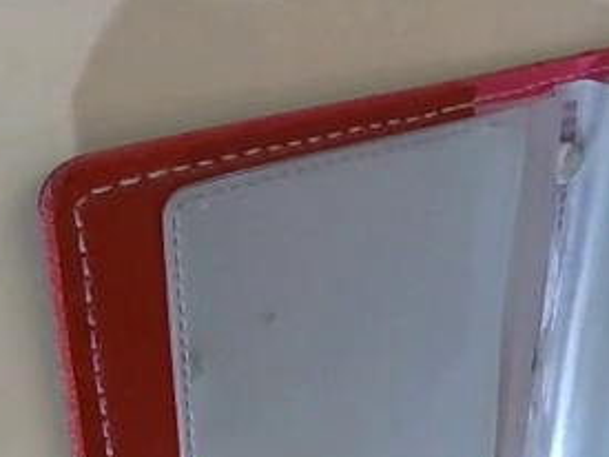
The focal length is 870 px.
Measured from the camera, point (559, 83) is 12.4 cm away.
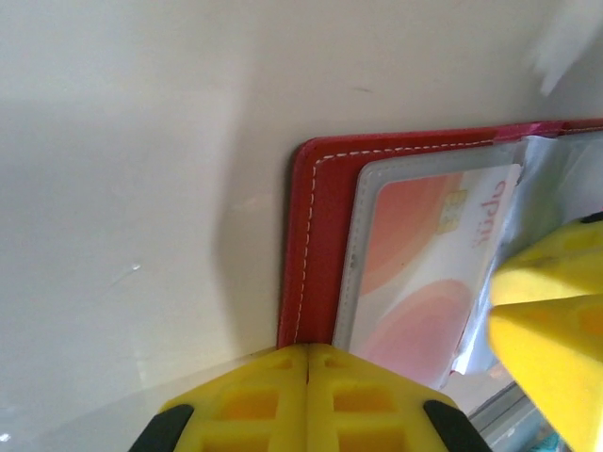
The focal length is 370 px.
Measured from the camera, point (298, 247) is 7.4 cm away.
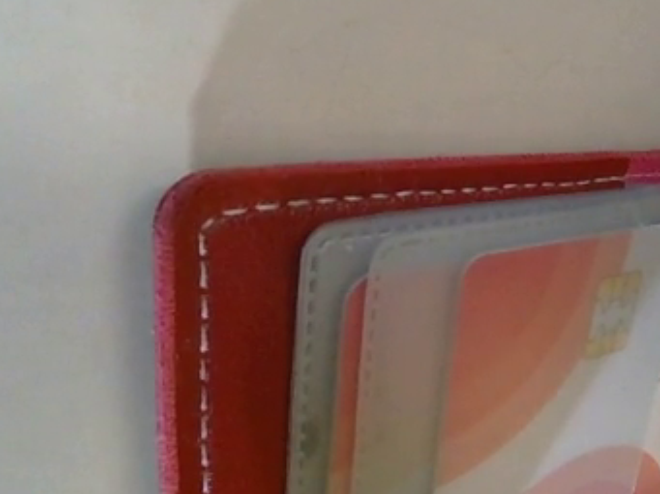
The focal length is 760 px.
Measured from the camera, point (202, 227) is 6.6 cm away.
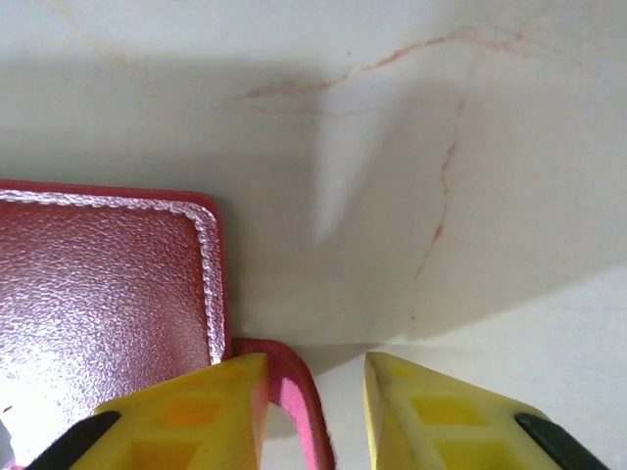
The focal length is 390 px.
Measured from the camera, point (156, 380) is 9.4 cm away.
